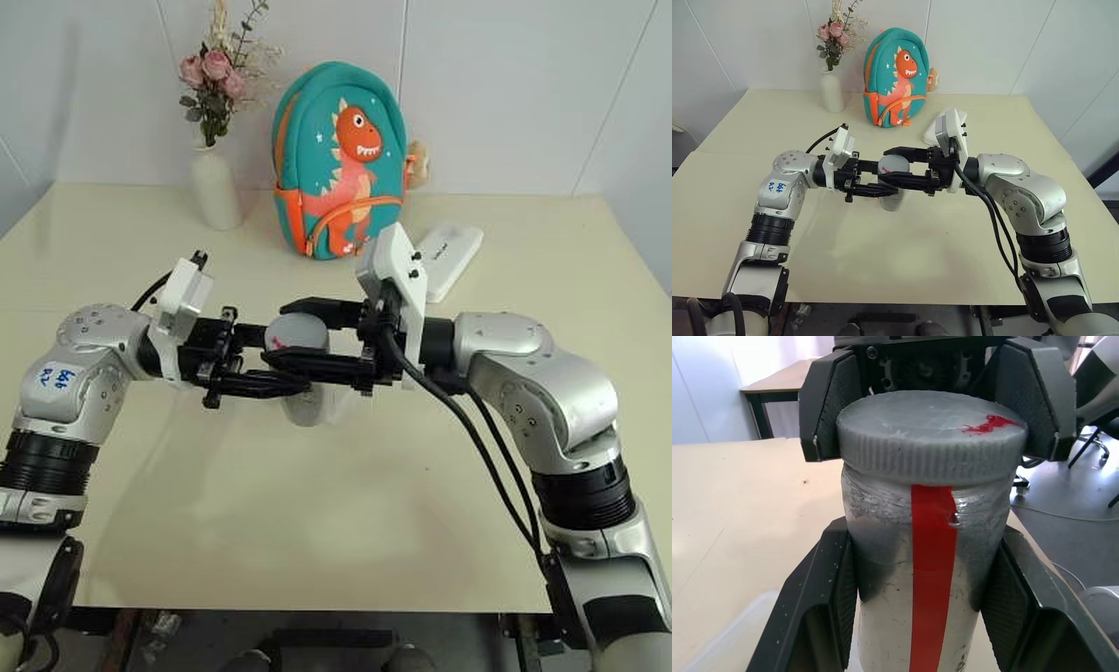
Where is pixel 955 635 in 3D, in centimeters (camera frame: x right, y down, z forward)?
(1.8, 3.9, 8.1)

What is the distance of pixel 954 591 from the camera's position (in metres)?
0.071

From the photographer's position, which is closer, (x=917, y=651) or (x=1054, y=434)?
(x=1054, y=434)

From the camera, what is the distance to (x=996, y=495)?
63mm

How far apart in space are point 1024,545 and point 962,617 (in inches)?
1.07

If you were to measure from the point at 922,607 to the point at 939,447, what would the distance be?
0.139ft

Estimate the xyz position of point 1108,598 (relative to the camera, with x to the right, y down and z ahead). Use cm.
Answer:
(25.8, 11.4, 32.7)

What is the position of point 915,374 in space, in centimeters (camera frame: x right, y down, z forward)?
(0.9, -5.4, 11.6)

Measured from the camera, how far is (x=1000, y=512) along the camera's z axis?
66mm

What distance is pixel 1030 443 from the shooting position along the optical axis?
6.9 cm

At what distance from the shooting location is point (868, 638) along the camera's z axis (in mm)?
90

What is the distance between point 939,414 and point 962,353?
5.7 cm

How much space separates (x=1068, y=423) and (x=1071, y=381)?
1.4cm

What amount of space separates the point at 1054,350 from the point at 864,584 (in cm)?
8.1

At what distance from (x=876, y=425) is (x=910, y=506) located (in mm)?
20

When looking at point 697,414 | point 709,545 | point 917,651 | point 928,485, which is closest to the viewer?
point 928,485

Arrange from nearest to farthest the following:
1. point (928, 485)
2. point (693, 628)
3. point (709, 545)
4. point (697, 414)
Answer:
point (928, 485) < point (693, 628) < point (709, 545) < point (697, 414)

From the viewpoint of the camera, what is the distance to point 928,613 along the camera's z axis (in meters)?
0.073

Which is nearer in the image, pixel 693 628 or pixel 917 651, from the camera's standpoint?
pixel 917 651

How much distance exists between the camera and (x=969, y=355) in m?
0.109

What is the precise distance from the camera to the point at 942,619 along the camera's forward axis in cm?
7.5

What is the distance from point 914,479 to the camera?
0.189 feet

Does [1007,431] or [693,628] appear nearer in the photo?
[1007,431]
